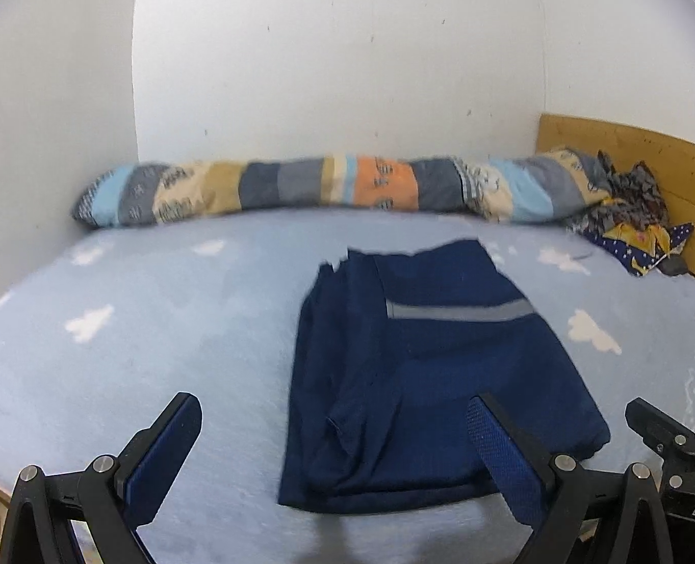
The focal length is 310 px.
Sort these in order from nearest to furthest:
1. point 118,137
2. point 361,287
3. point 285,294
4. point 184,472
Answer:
point 184,472, point 361,287, point 285,294, point 118,137

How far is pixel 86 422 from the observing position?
20.1 cm

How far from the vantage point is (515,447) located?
2.79 inches

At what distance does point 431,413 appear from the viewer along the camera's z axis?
0.694 feet

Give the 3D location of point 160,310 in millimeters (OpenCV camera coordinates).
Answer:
(-264, 36, 386)

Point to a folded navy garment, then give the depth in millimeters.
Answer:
(438, 381), 234 millimeters

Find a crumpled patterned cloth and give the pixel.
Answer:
[637,228]

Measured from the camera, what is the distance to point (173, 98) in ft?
3.551

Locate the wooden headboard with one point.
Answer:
(668, 177)

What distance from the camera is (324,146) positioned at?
1.279 metres

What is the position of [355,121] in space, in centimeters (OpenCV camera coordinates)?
(4.1, -70.2, 123.7)

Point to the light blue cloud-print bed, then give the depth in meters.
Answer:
[133,350], 0.302 meters

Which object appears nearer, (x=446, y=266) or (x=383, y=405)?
(x=383, y=405)

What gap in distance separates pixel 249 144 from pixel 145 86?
633mm

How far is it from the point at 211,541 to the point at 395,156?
1425 mm

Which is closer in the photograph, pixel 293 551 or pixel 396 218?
pixel 293 551

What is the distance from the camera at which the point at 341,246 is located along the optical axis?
0.595 meters

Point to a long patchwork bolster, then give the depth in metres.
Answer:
(337, 187), 0.814 metres

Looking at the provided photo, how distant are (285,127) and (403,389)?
1.285 meters

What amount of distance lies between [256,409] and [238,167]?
0.775 meters

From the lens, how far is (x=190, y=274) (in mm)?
490

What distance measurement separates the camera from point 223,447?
0.206 meters
